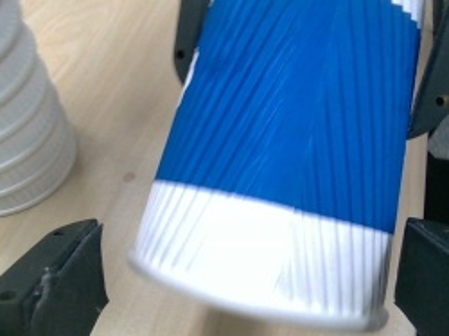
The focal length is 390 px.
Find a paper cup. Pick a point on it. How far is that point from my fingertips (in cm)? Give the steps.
Where the fingertips would meet: at (245, 241), depth ≈ 11.4 cm
Paper cup: at (272, 212), depth ≈ 8.6 cm
Ahead = object depth − fingertip depth = 8.6 − 11.4 = -2.8 cm
Right of the fingertips ≈ 0.4 cm
Down from the fingertips ≈ -0.8 cm
Straight-line distance = √(ahead² + right² + down²) = √((-2.8)² + 0.4² + (-0.8)²) = 2.9 cm
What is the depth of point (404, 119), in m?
0.096
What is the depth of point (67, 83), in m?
0.246
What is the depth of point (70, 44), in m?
0.266
